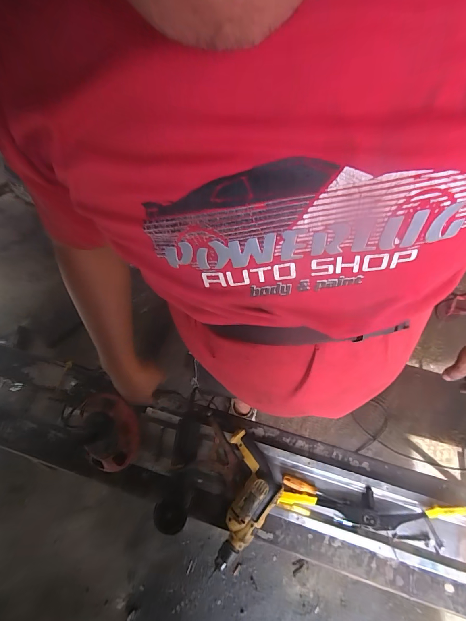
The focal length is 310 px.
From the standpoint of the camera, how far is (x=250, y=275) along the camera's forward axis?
242mm

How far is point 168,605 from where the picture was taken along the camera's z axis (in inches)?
42.79

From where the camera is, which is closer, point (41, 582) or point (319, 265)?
point (319, 265)

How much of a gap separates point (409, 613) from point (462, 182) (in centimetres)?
151.5

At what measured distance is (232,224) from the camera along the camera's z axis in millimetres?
212

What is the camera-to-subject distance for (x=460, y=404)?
1364 mm

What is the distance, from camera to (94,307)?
0.488 meters

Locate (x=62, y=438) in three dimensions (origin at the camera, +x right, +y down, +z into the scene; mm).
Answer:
(-482, 363, 885)

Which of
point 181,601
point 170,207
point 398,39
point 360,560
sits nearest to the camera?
point 398,39

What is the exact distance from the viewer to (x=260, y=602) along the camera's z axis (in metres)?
1.098

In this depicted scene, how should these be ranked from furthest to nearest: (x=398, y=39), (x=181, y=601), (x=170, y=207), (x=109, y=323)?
(x=181, y=601)
(x=109, y=323)
(x=170, y=207)
(x=398, y=39)

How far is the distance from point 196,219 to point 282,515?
2.724ft

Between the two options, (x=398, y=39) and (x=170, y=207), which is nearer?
(x=398, y=39)

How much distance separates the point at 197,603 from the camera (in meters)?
1.102

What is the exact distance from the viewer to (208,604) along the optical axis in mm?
1101

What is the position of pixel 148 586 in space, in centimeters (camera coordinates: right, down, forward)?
(-31.4, 102.1, 115.9)

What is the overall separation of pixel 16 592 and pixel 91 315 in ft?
4.155

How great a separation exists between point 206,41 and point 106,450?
89.0 centimetres

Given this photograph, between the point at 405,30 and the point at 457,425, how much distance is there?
1.590 meters

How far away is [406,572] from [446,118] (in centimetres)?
97.1

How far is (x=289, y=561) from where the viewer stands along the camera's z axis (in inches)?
44.92

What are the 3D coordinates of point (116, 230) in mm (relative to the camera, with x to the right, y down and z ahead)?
(-94, -64, 251)
